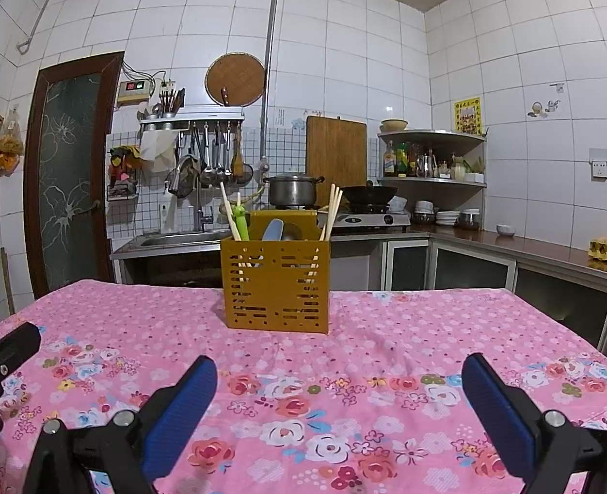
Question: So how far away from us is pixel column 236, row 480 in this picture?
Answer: About 16.1 centimeters.

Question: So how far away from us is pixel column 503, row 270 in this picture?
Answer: About 107.6 centimeters.

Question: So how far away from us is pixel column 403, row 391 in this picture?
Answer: About 26.2 centimeters.

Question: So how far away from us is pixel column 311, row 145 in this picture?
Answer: About 179.3 centimeters.

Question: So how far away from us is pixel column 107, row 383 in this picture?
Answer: About 25.9 centimeters.

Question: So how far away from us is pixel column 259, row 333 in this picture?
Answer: About 40.5 centimeters.

